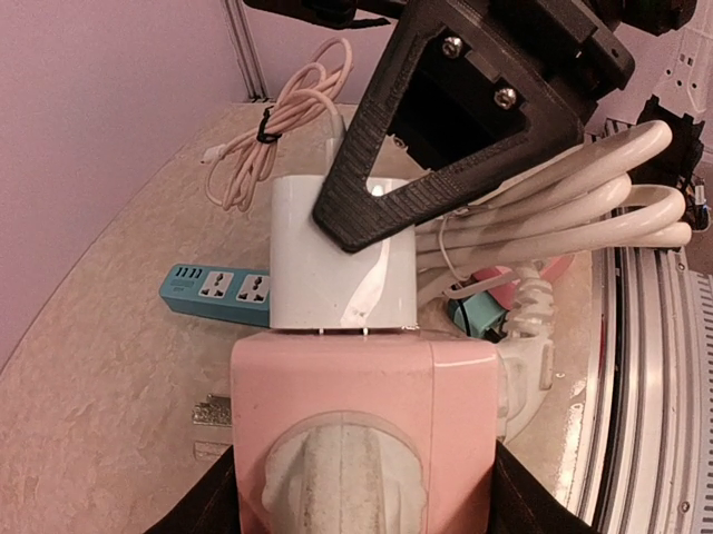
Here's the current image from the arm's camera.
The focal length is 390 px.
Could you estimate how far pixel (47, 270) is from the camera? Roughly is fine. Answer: About 47 centimetres.
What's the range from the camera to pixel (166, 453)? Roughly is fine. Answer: 32 centimetres from the camera.
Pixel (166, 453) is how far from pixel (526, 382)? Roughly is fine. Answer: ~35 centimetres
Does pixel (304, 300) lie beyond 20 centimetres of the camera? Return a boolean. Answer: False
